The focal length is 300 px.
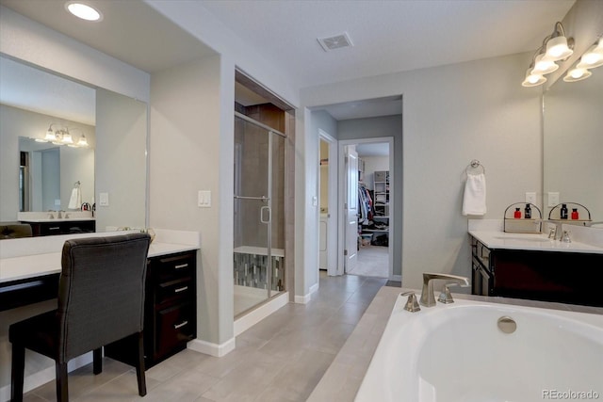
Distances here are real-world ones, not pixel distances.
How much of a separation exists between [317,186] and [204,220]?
1.99 metres

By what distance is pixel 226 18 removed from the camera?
218 cm

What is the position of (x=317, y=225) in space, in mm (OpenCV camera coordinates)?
(214, 319, 3916)

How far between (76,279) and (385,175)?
8.02m

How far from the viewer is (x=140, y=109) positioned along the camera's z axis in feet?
8.31

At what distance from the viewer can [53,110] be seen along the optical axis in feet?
6.66

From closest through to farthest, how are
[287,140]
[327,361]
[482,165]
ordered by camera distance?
[327,361]
[482,165]
[287,140]

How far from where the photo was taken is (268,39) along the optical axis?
8.05ft

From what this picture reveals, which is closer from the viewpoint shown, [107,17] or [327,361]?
[107,17]

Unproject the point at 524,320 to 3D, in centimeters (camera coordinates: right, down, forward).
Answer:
(109, 58, 147)

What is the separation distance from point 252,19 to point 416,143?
1829 millimetres

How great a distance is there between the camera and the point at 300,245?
338 cm

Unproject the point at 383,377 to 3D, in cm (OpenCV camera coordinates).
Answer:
(27, 59, 100)

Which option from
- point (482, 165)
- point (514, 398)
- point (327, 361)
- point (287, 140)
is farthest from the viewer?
point (287, 140)

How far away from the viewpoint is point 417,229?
9.57ft

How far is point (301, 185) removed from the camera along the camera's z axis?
342 cm

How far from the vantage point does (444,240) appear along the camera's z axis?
9.26 feet

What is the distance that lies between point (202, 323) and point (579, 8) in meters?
3.35

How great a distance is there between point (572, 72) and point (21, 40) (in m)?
3.52

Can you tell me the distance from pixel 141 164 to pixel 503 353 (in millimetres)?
2755

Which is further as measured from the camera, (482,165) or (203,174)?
(482,165)

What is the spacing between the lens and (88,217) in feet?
7.13

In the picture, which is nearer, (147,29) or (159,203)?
(147,29)
